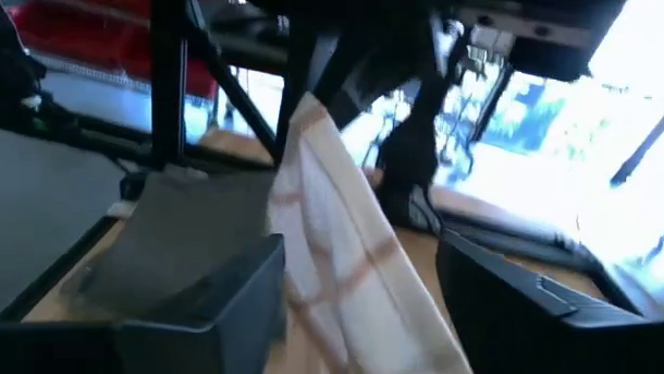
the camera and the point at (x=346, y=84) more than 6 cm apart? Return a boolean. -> true
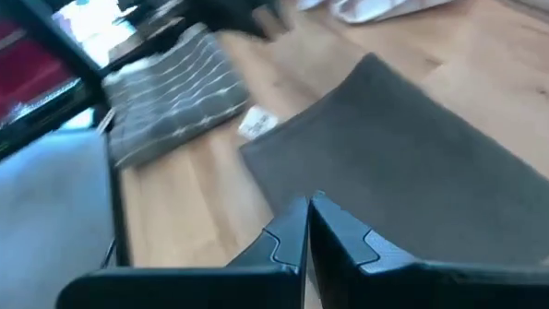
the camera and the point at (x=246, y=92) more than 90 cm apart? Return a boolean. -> false
